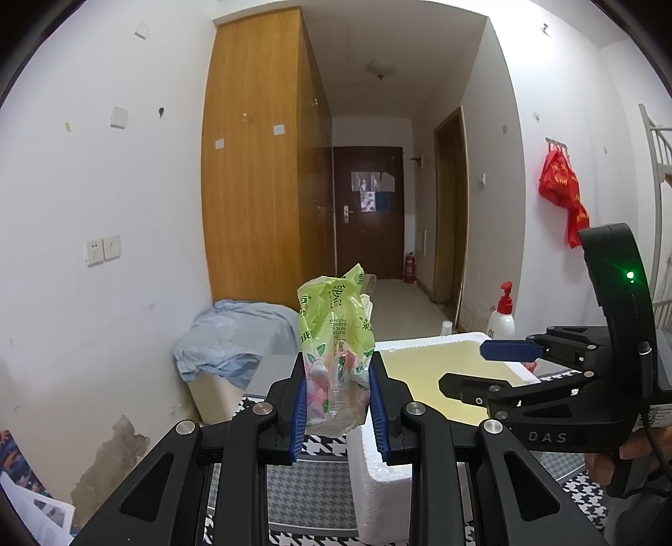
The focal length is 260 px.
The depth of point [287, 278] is 1417 mm.
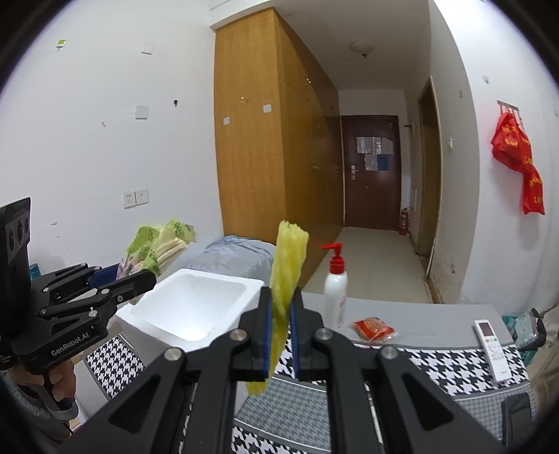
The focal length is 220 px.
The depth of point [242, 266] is 1305 mm.
